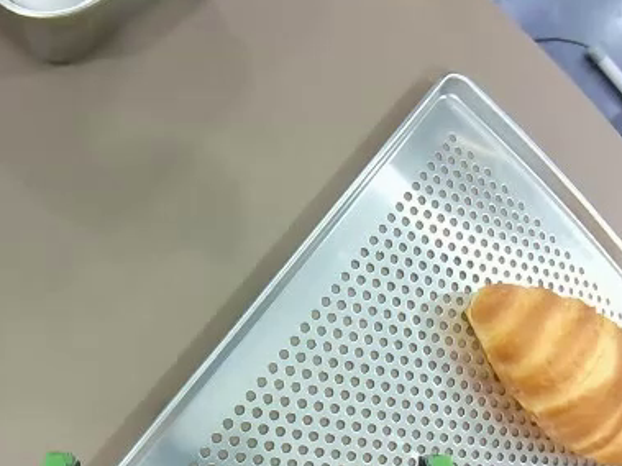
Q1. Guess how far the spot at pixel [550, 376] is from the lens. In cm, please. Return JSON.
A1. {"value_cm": 26.3}

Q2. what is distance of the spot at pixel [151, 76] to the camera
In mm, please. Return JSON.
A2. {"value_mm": 280}

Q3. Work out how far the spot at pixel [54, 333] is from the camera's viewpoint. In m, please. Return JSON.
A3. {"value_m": 0.240}

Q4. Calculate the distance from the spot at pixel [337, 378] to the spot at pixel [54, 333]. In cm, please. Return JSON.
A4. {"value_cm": 13.1}

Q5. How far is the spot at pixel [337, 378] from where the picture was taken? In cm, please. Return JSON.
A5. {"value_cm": 27.2}

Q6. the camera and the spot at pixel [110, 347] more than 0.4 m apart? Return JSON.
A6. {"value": false}

